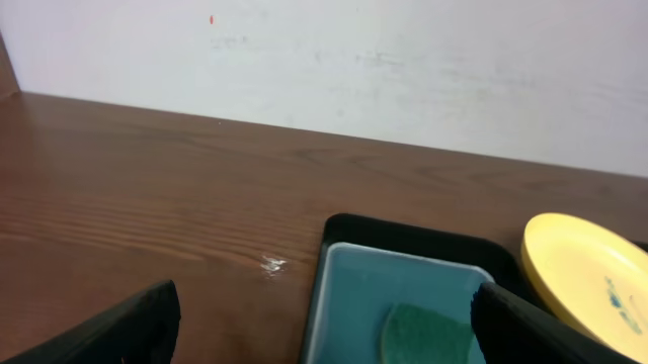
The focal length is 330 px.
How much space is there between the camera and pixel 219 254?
1.061ft

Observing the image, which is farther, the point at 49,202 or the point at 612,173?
the point at 612,173

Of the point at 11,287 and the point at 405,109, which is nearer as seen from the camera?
the point at 11,287

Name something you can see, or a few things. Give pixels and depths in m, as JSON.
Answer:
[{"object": "pale wall", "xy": [405, 70], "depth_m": 0.534}]

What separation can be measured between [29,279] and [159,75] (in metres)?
0.399

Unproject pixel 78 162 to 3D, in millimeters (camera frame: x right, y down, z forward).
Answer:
(-320, -27, 420)

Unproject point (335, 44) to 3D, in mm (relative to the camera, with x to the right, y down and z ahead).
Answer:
(14, -218, 518)

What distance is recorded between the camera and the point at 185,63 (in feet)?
1.801

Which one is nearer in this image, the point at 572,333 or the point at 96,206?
the point at 572,333

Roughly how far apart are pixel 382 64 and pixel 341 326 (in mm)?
412

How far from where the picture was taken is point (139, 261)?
30.1 cm

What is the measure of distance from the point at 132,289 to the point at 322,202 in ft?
0.742

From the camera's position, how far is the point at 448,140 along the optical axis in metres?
0.600

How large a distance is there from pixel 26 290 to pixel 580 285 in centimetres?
50.7

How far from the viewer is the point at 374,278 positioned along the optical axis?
0.321 meters

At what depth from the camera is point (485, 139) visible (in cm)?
59.4

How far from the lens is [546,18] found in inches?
19.02

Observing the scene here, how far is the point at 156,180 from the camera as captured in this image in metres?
0.412
